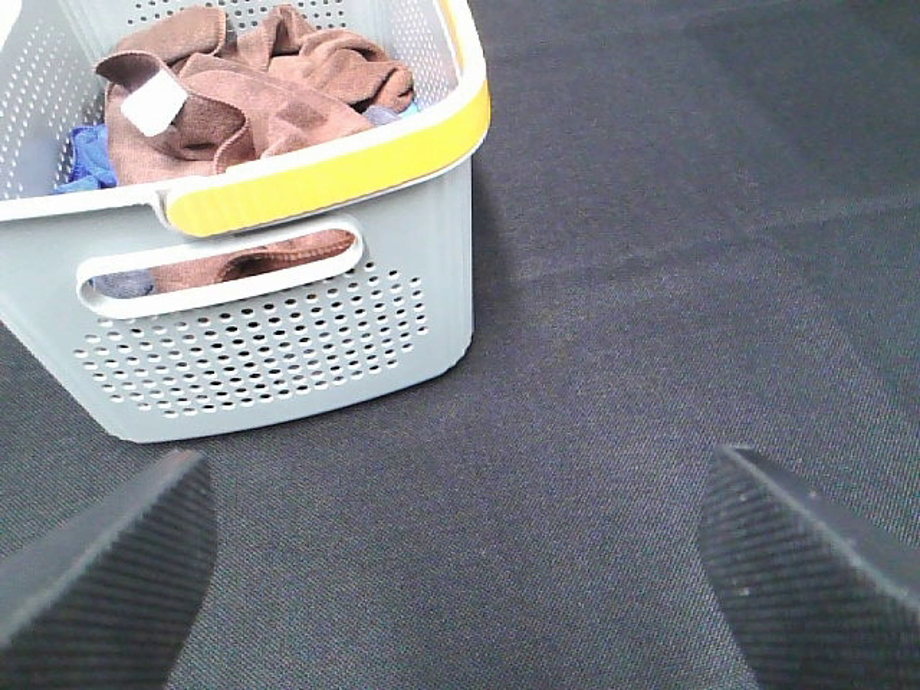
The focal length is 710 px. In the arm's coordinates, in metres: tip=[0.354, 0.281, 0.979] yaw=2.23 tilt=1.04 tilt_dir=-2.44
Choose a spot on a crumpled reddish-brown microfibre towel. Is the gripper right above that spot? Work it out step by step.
Crumpled reddish-brown microfibre towel: at (245, 85)
Where the gripper would land: below the image
Error right in the image ≈ -0.157 m
Error up in the image ≈ 0.386 m
Image right, in the arm's axes = (cos(yaw), sin(yaw)) = (cos(2.23), sin(2.23)) = (-0.612, 0.790)
Image up, in the arm's axes = (-sin(yaw), cos(yaw)) = (-0.790, -0.612)
Move = error right × image right + error up × image up = -0.157 × (-0.612, 0.790) + 0.386 × (-0.790, -0.612) = (-0.209, -0.360) m
Goal = tip + move = (0.354, 0.281) + (-0.209, -0.360) = (0.145, -0.079) m
Length of the move = √((-0.209)² + (-0.360)²) = 0.416 m
Lined up (within 0.02 m)? 0.416 ≥ 0.02, so no
